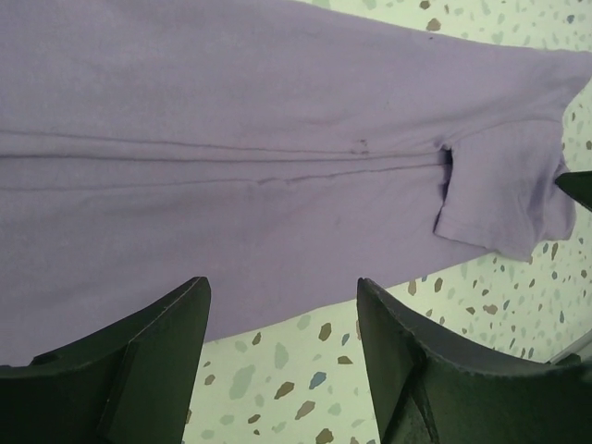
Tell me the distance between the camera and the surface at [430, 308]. 377 mm
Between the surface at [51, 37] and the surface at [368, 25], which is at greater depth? the surface at [368, 25]
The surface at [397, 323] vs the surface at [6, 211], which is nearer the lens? the surface at [397, 323]
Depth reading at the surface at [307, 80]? 279 mm
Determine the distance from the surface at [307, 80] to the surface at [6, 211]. 213 mm
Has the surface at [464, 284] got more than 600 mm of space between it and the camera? no
